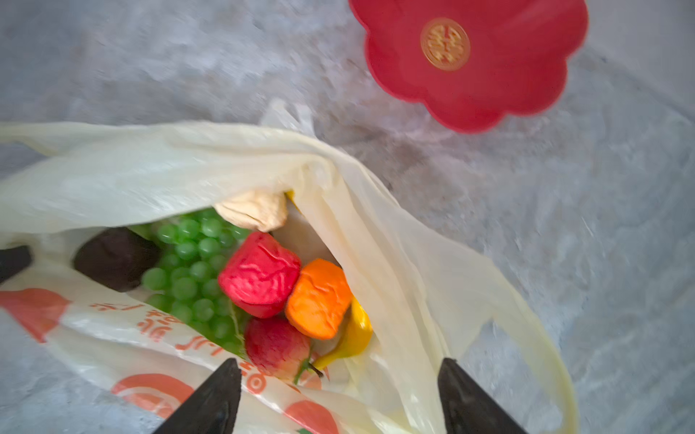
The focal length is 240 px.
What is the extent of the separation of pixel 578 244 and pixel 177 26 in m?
0.54

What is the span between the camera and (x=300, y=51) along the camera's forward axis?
29.0cm

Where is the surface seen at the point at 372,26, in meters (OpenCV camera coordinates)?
(0.039, -0.209, 0.268)

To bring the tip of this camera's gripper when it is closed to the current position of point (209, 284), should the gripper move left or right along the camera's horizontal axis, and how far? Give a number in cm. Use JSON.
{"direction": "left", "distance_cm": 11.9}

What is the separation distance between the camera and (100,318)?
167 millimetres

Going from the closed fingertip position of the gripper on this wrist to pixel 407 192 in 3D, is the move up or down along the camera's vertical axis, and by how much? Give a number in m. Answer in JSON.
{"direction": "up", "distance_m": 0.091}

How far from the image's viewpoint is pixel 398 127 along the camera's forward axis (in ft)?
0.96

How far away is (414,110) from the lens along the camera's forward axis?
29.6cm

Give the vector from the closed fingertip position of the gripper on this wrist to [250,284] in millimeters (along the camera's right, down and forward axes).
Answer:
(-74, -7, 112)

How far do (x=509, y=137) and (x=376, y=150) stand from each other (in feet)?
0.56

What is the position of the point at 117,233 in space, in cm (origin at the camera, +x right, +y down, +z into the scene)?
(-19.7, 0.3, 21.8)

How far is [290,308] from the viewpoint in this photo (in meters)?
0.21

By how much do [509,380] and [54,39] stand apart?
62.8cm

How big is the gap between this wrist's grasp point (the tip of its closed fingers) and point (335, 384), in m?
0.20

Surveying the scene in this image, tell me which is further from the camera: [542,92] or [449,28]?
[449,28]

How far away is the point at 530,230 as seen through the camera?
0.29 meters

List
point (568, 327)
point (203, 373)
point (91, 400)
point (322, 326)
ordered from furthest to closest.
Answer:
point (568, 327) → point (91, 400) → point (322, 326) → point (203, 373)

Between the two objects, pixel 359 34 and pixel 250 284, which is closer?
pixel 250 284

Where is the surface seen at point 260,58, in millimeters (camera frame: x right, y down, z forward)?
(-90, -188, 286)

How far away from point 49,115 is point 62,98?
22mm

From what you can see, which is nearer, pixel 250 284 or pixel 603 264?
pixel 250 284

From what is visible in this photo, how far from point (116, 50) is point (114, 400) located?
0.35 metres

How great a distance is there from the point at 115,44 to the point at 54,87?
7.9 cm

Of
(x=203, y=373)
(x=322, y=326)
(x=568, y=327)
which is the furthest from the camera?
(x=568, y=327)

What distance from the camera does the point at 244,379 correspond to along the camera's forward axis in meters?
0.17

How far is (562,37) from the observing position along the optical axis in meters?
0.27

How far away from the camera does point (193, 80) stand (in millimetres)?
280
